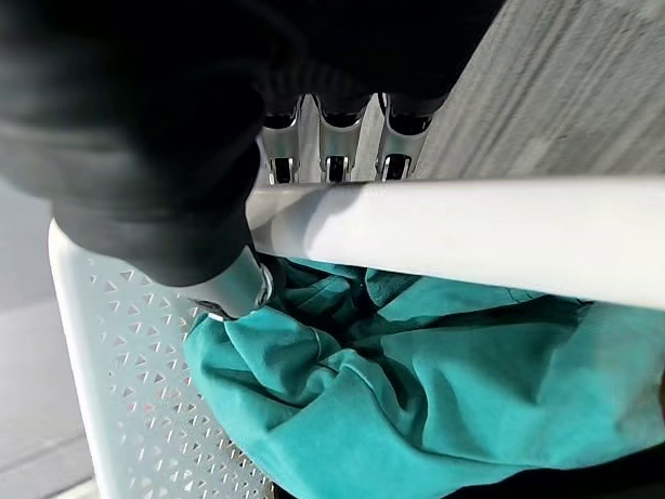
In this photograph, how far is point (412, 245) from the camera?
0.286 ft

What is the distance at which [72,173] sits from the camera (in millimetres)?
50

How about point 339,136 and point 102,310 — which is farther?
point 102,310

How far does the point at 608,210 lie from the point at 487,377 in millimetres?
69

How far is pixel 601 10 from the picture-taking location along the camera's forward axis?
1.996ft

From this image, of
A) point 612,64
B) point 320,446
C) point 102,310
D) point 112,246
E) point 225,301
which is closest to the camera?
point 112,246

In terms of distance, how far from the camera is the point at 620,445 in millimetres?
106

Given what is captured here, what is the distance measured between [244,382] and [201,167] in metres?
0.114

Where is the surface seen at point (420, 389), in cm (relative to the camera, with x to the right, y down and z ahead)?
(3.1, 5.0, 12.2)

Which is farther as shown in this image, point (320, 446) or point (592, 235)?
point (320, 446)

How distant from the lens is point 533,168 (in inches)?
29.89

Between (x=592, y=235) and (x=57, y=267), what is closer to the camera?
(x=592, y=235)

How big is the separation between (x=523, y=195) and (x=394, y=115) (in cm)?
6.2

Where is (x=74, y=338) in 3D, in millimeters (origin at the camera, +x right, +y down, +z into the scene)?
(-119, 41, 151)

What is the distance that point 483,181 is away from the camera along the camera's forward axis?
0.272 feet

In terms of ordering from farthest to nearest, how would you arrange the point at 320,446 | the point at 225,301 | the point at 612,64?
1. the point at 612,64
2. the point at 320,446
3. the point at 225,301

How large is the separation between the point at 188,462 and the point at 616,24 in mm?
851

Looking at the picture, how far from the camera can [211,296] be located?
87 mm

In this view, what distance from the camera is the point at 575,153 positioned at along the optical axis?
693mm

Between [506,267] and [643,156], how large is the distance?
745 mm

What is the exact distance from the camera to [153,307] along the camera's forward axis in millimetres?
174

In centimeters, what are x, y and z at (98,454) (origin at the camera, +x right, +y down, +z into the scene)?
(-11.9, 10.4, 16.5)

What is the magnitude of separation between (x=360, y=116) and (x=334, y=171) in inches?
0.90
